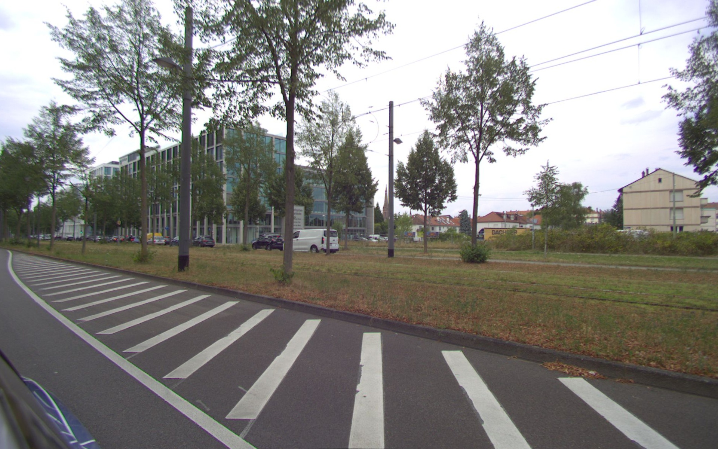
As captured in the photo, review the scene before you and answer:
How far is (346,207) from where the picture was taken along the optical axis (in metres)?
37.8

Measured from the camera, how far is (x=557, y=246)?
35014 mm

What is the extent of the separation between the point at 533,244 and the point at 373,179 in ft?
55.6

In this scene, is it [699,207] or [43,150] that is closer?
[43,150]

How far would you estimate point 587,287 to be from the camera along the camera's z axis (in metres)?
9.14

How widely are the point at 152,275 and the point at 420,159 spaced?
83.8ft

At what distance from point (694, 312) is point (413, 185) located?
27.3 m

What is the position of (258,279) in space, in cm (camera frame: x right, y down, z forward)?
(-273, 157, 1069)

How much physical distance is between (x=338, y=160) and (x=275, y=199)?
20514 millimetres

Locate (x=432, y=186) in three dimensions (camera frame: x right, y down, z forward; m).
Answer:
(6.90, -3.09, 32.46)

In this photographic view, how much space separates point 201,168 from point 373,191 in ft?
56.5

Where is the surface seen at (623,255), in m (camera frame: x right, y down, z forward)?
(19.80, 2.32, 27.32)

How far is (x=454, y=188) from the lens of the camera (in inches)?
1269

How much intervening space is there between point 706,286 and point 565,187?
18716mm

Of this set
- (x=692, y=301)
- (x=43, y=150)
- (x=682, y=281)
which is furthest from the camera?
(x=43, y=150)

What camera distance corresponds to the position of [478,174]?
18.0m

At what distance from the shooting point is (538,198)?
26.8 meters

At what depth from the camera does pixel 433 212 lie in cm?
3442

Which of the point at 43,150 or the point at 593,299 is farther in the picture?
the point at 43,150

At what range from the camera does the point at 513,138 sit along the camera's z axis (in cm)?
1691

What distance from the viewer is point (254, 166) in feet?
103

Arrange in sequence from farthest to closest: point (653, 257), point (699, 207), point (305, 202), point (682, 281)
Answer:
point (699, 207) → point (305, 202) → point (653, 257) → point (682, 281)

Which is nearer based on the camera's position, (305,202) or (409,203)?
(409,203)
